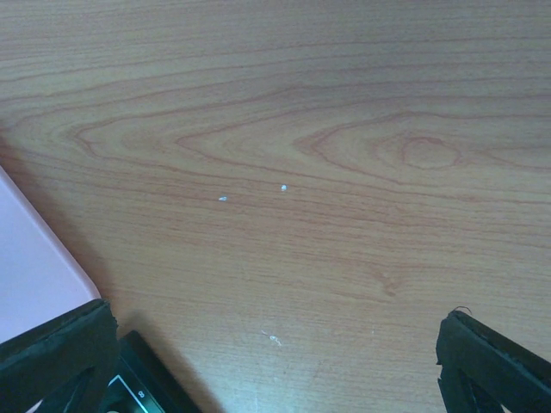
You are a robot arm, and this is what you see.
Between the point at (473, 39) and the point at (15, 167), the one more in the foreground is the point at (473, 39).
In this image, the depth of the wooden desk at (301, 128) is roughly 18.7 centimeters.
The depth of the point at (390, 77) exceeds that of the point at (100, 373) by 9.5 centimeters.
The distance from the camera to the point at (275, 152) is 18.9 centimeters.
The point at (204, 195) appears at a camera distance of 19.5 centimeters.
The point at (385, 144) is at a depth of 18.0 centimeters.
